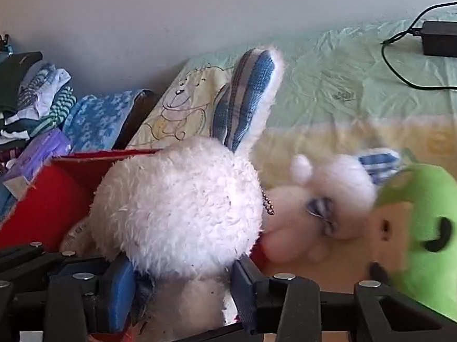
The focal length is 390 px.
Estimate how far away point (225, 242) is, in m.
0.122
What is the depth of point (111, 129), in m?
0.816
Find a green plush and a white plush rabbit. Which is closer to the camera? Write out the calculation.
Green plush: pixel (421, 217), depth ≈ 20.3 cm
White plush rabbit: pixel (183, 210), depth ≈ 12.1 cm
Compare the depths: 12.1 < 20.3
Answer: white plush rabbit
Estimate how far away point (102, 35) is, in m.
0.921
